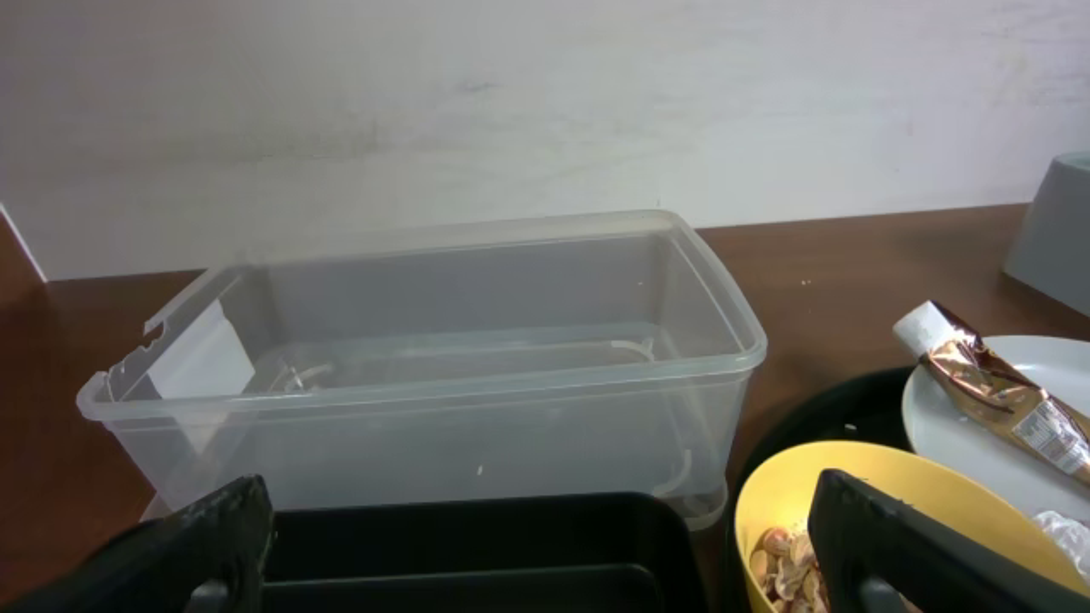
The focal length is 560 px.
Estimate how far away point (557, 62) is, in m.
0.530
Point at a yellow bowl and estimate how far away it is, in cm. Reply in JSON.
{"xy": [940, 491], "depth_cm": 24.0}
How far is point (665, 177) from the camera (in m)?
0.591
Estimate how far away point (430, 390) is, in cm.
23.3
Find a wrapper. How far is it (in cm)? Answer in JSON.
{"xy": [998, 390], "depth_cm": 28.8}
